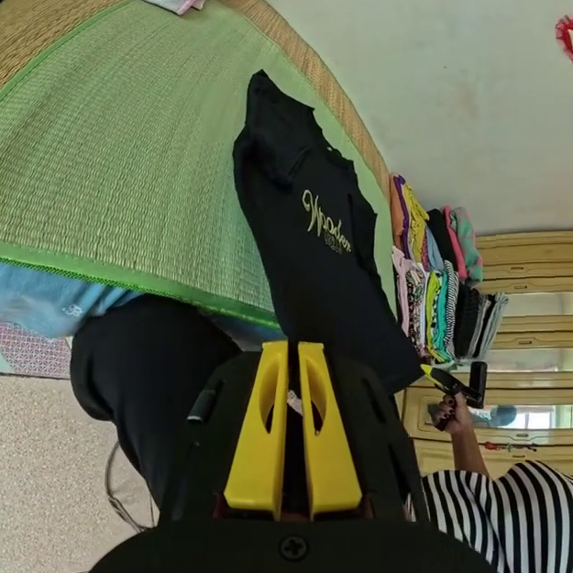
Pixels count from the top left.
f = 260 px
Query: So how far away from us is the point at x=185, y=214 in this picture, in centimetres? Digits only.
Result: 27.5
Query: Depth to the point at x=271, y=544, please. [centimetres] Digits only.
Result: 3.5
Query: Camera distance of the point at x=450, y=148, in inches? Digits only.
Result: 41.4
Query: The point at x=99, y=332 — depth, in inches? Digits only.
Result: 8.1
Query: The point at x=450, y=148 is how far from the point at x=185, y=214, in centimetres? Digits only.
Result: 133.4
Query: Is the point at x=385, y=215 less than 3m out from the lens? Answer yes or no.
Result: Yes
